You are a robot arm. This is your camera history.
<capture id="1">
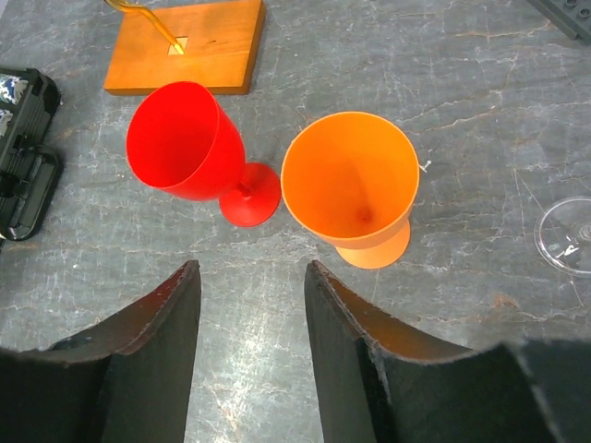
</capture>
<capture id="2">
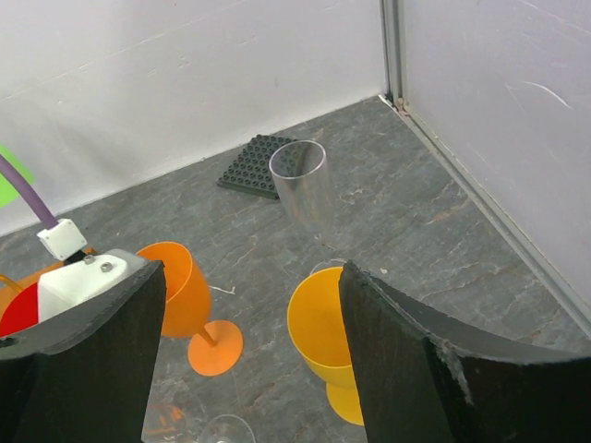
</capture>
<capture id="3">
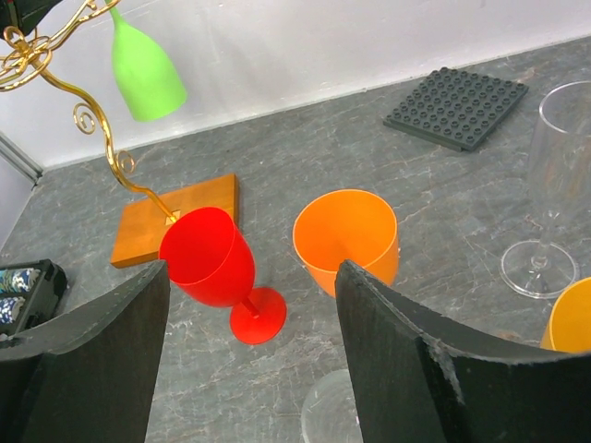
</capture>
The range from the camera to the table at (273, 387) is 43.3 cm.
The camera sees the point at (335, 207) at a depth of 36.2 cm.
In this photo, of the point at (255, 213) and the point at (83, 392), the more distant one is the point at (255, 213).
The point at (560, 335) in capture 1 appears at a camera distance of 34.4 cm.
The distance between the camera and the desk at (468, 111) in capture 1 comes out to 40.5 cm.
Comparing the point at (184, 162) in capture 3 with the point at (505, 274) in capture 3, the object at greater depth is the point at (184, 162) in capture 3.
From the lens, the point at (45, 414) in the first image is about 4.1 cm away.
